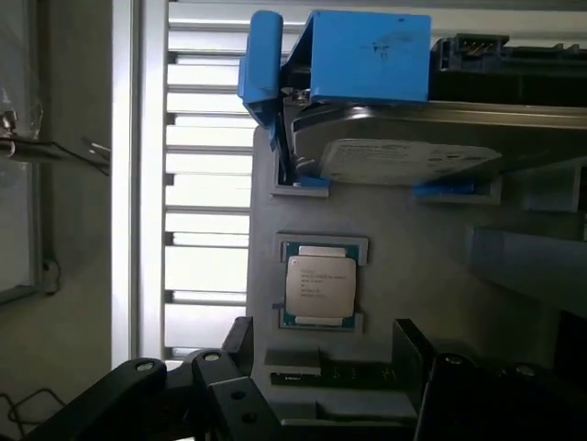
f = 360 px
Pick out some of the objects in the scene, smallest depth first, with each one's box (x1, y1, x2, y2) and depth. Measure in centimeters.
blue plastic bracket: [238, 10, 283, 129], 7.4 cm
blue plastic bracket: [287, 10, 431, 104], 7.7 cm
silver hard drive: [289, 102, 587, 186], 11.4 cm
computer processor chip: [285, 255, 356, 324], 22.1 cm
gray plastic tray: [247, 129, 577, 407], 23.3 cm

